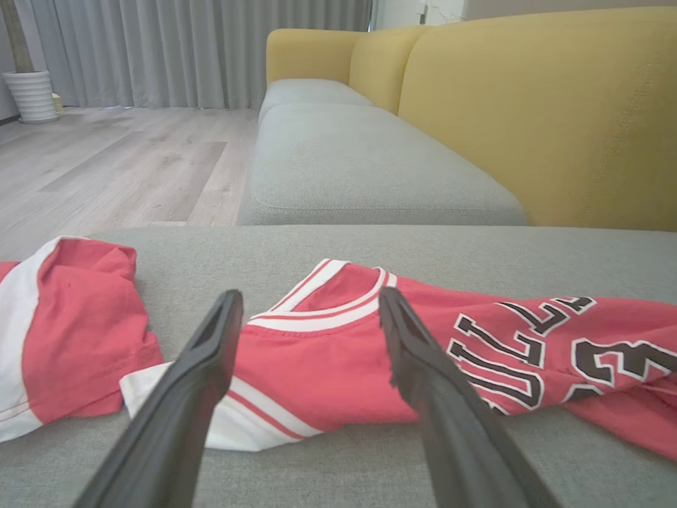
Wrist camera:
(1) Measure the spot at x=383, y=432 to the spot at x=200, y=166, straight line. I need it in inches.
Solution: 73.8 inches
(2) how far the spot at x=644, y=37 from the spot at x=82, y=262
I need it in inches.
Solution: 32.7 inches
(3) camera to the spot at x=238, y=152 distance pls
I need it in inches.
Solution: 82.1 inches
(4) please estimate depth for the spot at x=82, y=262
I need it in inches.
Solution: 11.0 inches
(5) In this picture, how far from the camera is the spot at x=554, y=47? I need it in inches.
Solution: 28.4 inches
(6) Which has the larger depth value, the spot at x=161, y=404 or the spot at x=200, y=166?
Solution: The spot at x=200, y=166
